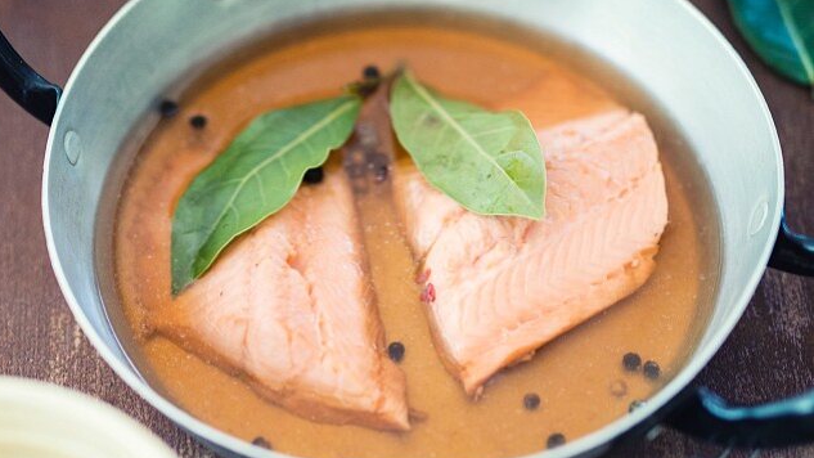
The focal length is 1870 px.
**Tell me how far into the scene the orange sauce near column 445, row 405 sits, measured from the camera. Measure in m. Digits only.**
0.458

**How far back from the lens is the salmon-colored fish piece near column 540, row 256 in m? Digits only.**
0.473

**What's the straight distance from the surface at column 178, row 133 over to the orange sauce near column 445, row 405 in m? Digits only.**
0.110

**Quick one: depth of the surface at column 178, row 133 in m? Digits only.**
0.500

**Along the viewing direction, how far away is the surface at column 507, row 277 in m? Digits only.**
0.470

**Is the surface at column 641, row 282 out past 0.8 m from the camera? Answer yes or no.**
No

